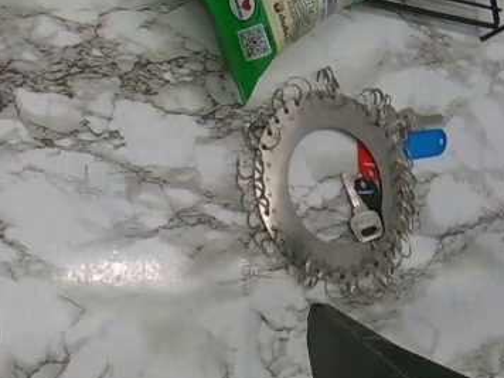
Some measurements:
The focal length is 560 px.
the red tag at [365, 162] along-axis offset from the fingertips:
237 mm
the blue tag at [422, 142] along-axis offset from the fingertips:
268 mm
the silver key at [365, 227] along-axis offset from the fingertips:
194 mm
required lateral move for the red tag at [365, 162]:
right
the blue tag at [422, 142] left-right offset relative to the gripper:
right by 207 mm
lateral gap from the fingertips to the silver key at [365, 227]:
right by 149 mm
